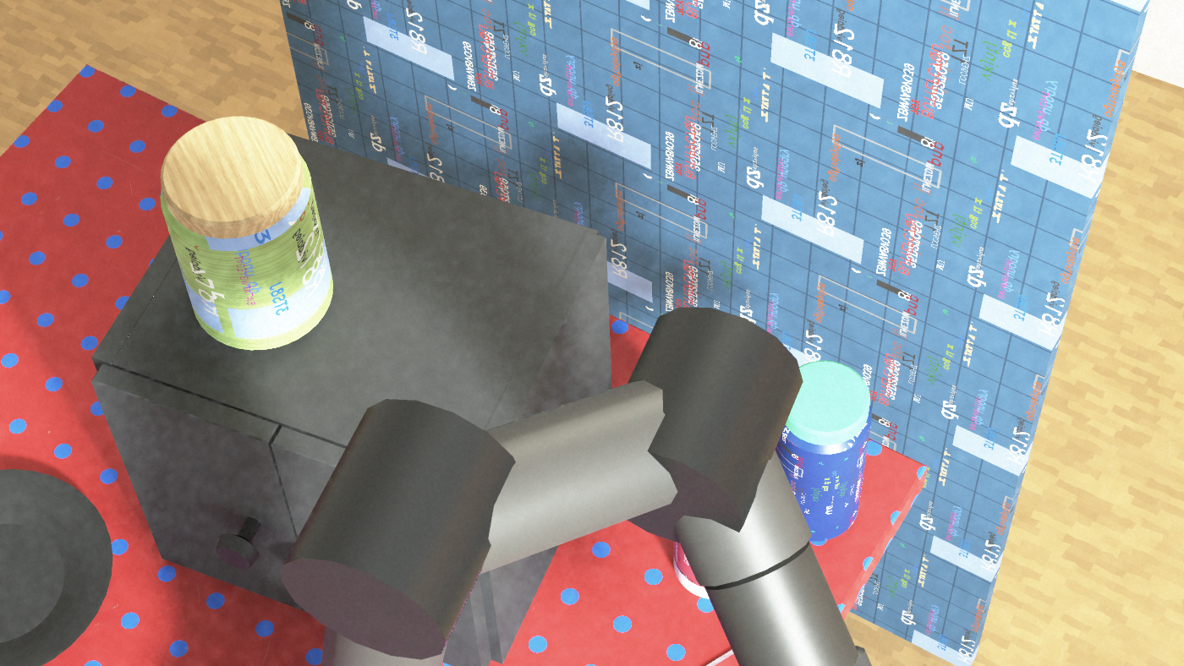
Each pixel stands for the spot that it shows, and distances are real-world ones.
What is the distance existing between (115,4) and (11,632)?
4.899ft

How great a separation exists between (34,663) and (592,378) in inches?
16.11

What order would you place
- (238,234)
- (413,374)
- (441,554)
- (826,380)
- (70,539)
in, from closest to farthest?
1. (441,554)
2. (238,234)
3. (413,374)
4. (826,380)
5. (70,539)

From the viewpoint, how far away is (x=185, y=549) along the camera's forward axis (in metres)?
1.47

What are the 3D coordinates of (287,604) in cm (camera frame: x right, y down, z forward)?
(-20.4, 18.2, 147.7)

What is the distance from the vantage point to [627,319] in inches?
82.51

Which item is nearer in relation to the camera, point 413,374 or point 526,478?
point 526,478

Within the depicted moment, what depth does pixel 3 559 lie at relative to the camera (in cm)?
150.2

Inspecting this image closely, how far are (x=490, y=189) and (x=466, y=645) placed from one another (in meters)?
0.72

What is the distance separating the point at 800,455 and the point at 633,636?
0.562 feet

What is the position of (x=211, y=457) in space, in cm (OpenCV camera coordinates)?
(-23.0, 7.5, 133.5)

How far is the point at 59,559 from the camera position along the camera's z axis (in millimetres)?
1500

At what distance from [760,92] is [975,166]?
0.598 ft

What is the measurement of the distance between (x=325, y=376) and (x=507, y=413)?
11.2 centimetres

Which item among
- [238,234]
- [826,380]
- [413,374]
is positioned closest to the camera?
[238,234]

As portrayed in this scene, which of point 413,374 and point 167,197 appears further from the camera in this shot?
point 413,374

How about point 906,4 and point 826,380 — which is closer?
point 826,380

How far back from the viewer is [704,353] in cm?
103.3

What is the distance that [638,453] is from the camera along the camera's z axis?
3.286 ft

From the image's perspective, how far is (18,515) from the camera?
4.978 ft

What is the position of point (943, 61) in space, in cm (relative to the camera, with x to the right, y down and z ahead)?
(25.1, -19.4, 157.8)

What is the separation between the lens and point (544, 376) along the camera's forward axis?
4.343 ft

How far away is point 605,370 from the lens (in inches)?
57.86
